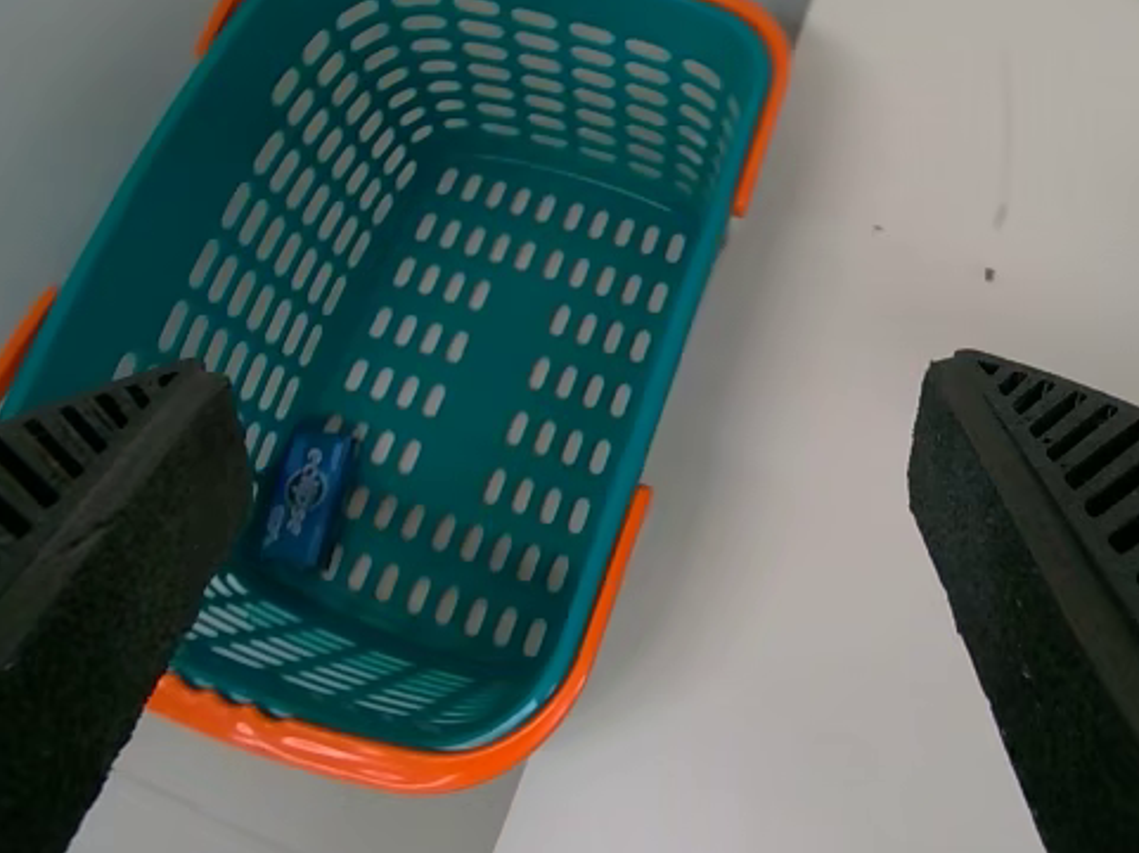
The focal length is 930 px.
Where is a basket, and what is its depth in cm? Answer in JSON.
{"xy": [446, 171], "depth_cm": 64.0}
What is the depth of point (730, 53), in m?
0.464
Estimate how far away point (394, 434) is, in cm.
57.1
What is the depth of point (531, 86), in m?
0.572
